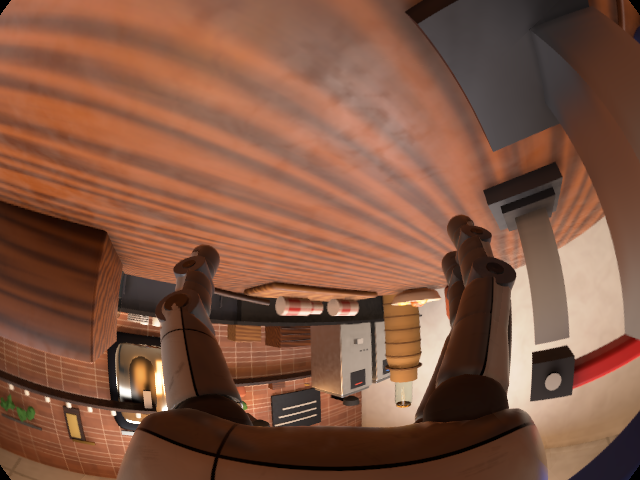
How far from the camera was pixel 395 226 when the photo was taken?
35.8 cm

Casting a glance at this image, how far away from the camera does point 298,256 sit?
19.90 inches

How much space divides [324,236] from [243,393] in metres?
3.259

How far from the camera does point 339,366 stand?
2.368 metres

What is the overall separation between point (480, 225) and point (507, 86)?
0.325 m

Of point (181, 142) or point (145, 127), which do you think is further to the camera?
point (181, 142)

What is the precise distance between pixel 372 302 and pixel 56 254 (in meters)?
2.834

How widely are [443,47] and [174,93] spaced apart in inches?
6.60

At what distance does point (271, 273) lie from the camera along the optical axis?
673 mm

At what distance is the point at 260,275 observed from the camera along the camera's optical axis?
701 millimetres

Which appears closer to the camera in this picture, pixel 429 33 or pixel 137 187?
pixel 429 33

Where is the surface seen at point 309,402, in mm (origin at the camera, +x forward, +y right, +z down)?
(3457, -184, 2850)

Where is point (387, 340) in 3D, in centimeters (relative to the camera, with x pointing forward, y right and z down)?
(208.7, 65.6, 97.6)

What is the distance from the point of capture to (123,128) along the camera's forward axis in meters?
0.134

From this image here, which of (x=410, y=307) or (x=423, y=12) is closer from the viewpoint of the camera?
(x=423, y=12)

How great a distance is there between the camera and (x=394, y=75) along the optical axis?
12.0cm

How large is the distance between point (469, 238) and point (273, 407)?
13.331 ft

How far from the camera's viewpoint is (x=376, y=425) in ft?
12.617

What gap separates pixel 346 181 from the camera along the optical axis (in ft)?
0.788

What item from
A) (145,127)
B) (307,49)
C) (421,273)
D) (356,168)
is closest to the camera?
(307,49)

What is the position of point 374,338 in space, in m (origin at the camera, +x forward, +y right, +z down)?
(2.855, 0.715, 1.292)

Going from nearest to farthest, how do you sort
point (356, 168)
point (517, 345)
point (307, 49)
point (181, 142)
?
point (307, 49), point (181, 142), point (356, 168), point (517, 345)

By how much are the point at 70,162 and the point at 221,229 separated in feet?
0.821
